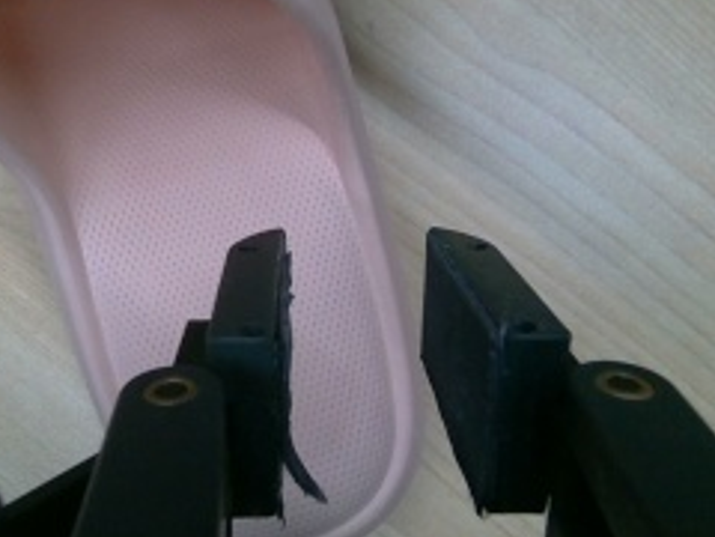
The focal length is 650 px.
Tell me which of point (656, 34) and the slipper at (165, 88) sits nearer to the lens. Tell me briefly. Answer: The slipper at (165, 88), it seems.
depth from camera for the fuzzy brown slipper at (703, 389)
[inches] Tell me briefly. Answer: I can't see the fuzzy brown slipper here.
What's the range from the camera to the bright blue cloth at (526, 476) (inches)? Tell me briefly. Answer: I don't see a bright blue cloth.
